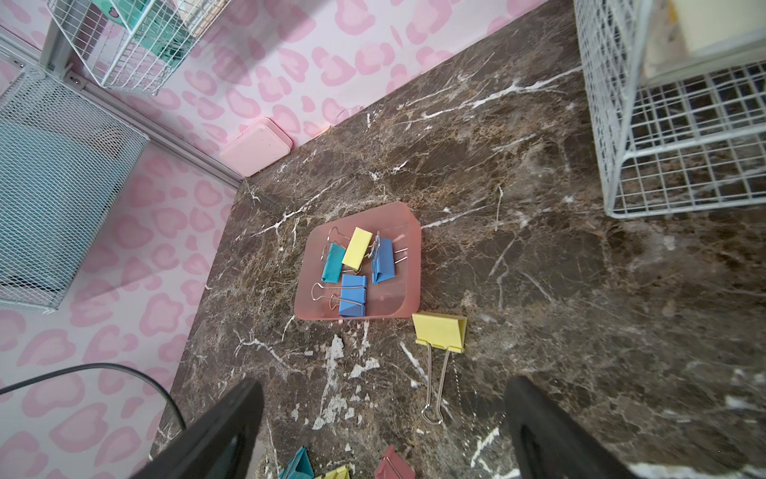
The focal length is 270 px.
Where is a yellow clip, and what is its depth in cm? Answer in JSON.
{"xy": [360, 240], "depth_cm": 36.2}
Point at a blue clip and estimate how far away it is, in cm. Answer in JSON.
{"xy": [355, 295], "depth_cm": 34.6}
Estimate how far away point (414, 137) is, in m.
0.421
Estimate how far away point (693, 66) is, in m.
0.103
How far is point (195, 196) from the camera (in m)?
0.729
